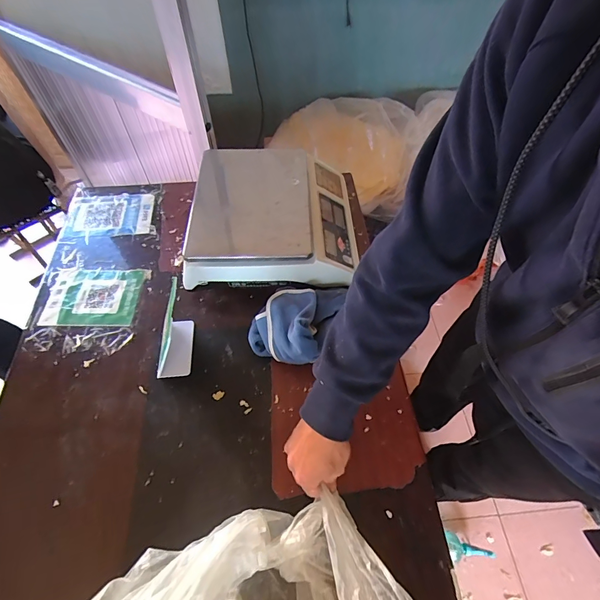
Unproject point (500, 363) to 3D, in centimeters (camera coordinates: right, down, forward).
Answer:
(20.4, 6.5, 36.0)

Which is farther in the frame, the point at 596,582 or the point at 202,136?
the point at 202,136

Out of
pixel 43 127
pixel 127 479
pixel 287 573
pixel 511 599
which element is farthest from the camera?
pixel 43 127

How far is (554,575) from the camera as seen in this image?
1078mm

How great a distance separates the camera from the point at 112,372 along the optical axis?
625 mm

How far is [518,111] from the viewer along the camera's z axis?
0.728 ft

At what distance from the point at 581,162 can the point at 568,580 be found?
4.684ft

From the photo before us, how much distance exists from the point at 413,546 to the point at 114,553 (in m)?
0.417

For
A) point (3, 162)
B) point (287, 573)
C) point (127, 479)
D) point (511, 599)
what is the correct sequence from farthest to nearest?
point (3, 162)
point (511, 599)
point (127, 479)
point (287, 573)

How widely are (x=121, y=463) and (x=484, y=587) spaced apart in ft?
3.803

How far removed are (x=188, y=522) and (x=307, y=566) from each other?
0.592 feet

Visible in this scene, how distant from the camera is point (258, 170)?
731 millimetres

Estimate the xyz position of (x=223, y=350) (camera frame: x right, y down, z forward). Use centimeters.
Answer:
(-14.1, 9.4, 65.3)

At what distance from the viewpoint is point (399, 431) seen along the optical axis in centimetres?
57.0

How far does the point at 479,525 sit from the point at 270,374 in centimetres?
101.7

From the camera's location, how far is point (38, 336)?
651 mm

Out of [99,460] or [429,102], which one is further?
[429,102]

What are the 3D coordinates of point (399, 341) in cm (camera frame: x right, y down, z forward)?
(11.5, 4.8, 40.7)

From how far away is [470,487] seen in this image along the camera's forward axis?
77.3 centimetres

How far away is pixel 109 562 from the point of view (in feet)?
1.596

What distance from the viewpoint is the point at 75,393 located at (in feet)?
1.962

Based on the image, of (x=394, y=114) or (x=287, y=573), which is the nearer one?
(x=287, y=573)

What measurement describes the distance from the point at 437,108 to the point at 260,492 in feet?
4.116
